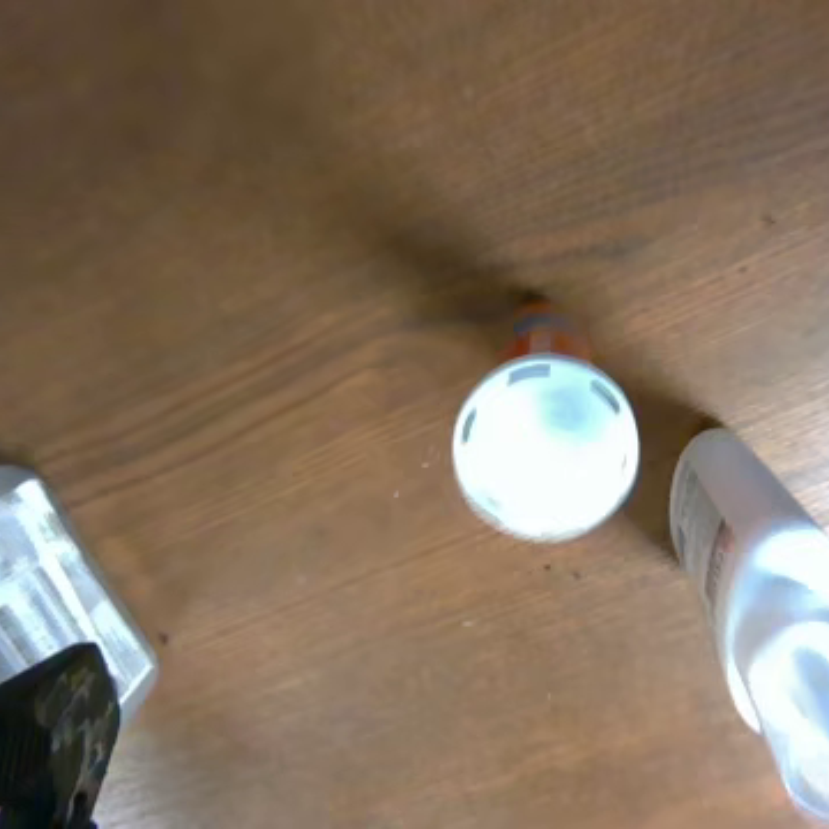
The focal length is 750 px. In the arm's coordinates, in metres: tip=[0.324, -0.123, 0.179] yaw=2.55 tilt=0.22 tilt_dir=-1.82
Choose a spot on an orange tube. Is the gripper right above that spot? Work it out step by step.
Orange tube: at (544, 445)
Spot straight below the gripper: (490, 537)
Error right in the image ≈ 0.009 m
Error up in the image ≈ 0.018 m
Image right, in the arm's axes = (cos(yaw), sin(yaw)) = (cos(2.55), sin(2.55)) = (-0.830, 0.558)
Image up, in the arm's axes = (-sin(yaw), cos(yaw)) = (-0.558, -0.830)
Move = error right * image right + error up * image up = 0.009 * (-0.830, 0.558) + 0.018 * (-0.558, -0.830) = (-0.018, -0.010) m
New position = tip + move = (0.324, -0.123) + (-0.018, -0.010) = (0.306, -0.133) m
Length of the move = sqrt((-0.018)^2 + (-0.010)^2) = 0.021 m
Lined up (within 0.02 m)? 0.021 >= 0.02, so no
